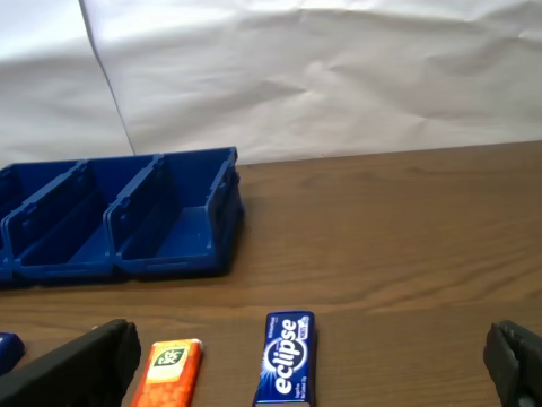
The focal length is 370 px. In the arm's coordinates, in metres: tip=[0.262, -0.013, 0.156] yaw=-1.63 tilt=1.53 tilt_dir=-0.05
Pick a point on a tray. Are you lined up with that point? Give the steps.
Tray: pixel (106, 221)
Where the gripper would land if lowered straight down: below the image
Error right in the image ≈ -0.208 m
Error up in the image ≈ 0.211 m
Image right, in the arm's axes = (cos(yaw), sin(yaw)) = (cos(-1.63), sin(-1.63)) = (-0.059, -0.998)
Image up, in the arm's axes = (-sin(yaw), cos(yaw)) = (0.998, -0.059)
Move = error right × image right + error up × image up = -0.208 × (-0.059, -0.998) + 0.211 × (0.998, -0.059) = (0.223, 0.195) m
Target = tip + move = (0.262, -0.013) + (0.223, 0.195) = (0.485, 0.182) m
Distance to move = √(0.223² + 0.195²) = 0.296 m
Lined up (within 0.02 m)? 0.296 ≥ 0.02, so no
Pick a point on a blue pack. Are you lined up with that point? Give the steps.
Blue pack: pixel (287, 356)
Where the gripper would land if lowered straight down: below the image
Error right in the image ≈ -0.036 m
Error up in the image ≈ 0.100 m
Image right, in the arm's axes = (cos(yaw), sin(yaw)) = (cos(-1.63), sin(-1.63)) = (-0.059, -0.998)
Image up, in the arm's axes = (-sin(yaw), cos(yaw)) = (0.998, -0.059)
Move = error right × image right + error up × image up = -0.036 × (-0.059, -0.998) + 0.100 × (0.998, -0.059) = (0.102, 0.030) m
Target = tip + move = (0.262, -0.013) + (0.102, 0.030) = (0.364, 0.017) m
Distance to move = √(0.102² + 0.030²) = 0.106 m
Lined up (within 0.02 m)? 0.106 ≥ 0.02, so no
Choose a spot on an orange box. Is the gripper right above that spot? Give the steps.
Orange box: pixel (167, 371)
Where the gripper would land if lowered straight down: below the image
Error right in the image ≈ -0.123 m
Error up in the image ≈ 0.095 m
Image right, in the arm's axes = (cos(yaw), sin(yaw)) = (cos(-1.63), sin(-1.63)) = (-0.059, -0.998)
Image up, in the arm's axes = (-sin(yaw), cos(yaw)) = (0.998, -0.059)
Move = error right × image right + error up × image up = -0.123 × (-0.059, -0.998) + 0.095 × (0.998, -0.059) = (0.102, 0.117) m
Target = tip + move = (0.262, -0.013) + (0.102, 0.117) = (0.364, 0.104) m
Distance to move = √(0.102² + 0.117²) = 0.155 m
Lined up (within 0.02 m)? 0.155 ≥ 0.02, so no
